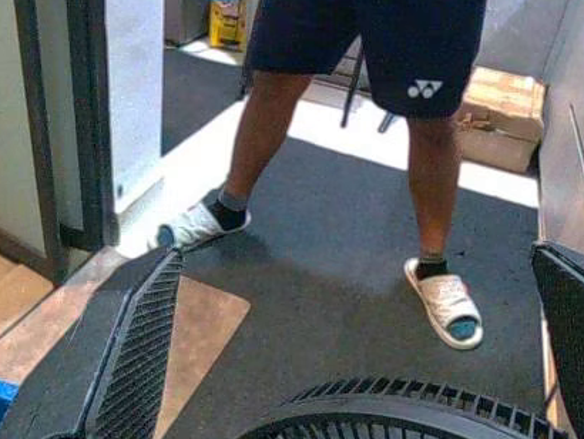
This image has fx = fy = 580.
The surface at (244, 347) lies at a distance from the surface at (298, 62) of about 0.56 meters.
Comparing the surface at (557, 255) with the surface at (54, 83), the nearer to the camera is the surface at (557, 255).
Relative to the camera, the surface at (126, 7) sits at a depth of 1.10 meters.
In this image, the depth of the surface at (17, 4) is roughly 0.91 meters.
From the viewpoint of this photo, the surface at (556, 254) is 0.10 meters away.
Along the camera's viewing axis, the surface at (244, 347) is 1.13 meters out.
